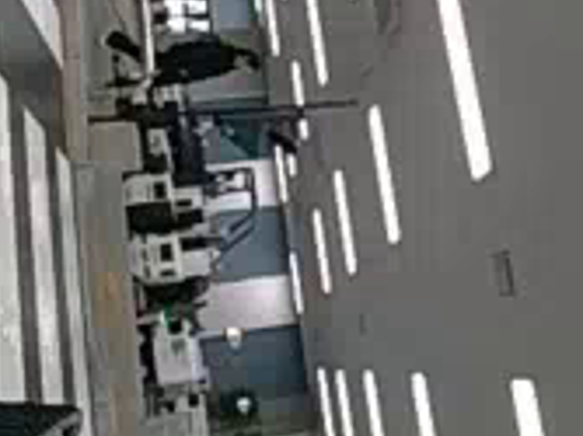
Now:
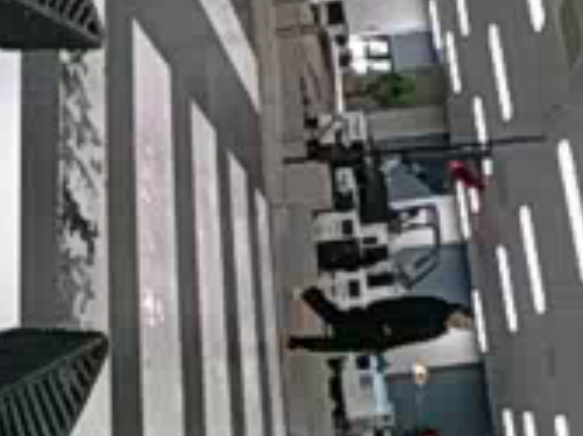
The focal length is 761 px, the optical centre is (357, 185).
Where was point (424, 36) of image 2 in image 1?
out of view
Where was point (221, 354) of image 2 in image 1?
[14, 322]
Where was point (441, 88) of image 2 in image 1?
[260, 50]
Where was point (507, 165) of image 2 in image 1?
[322, 129]
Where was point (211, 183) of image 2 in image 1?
[2, 140]
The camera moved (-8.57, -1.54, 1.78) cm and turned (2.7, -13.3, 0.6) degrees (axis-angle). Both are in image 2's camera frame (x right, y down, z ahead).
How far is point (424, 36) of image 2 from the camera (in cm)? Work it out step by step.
In image 1: out of view, so can't triangulate
Depth: about 1082.4 cm
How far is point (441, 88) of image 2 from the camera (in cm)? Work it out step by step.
In image 1: (260, 50)
Lens distortion: small
Corrected for the turn = (260, 50) rotated by (-2.7, 13.3, -0.6) degrees = (436, 87)
Disparity in x = 436 - 441 = -5 px, too small to triangulate
Depth: about 1081.6 cm
